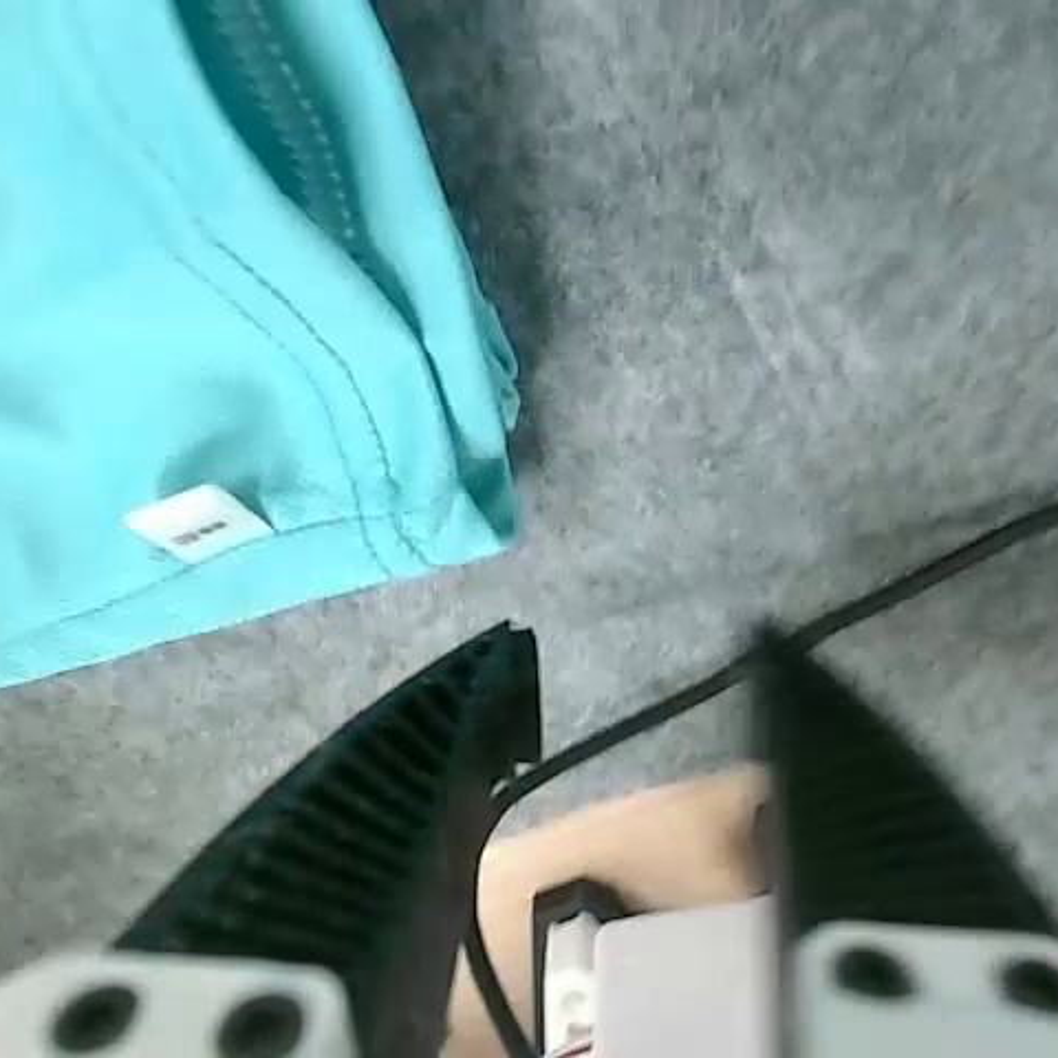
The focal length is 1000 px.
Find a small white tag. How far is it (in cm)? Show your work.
Position in the image: (197, 527)
Opposite edges: (185, 490), (210, 556)
Span in pixels = sqrt((210 - 185)**2 + (556 - 490)**2) = 71 px
Real span ~ 1.2 cm
Distance from the camera = focal length * real span / span in pixels = 1000 * 1.2 / 71 = 16.9 cm
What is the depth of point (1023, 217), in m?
0.146
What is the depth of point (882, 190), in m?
0.145
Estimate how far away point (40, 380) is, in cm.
15.5
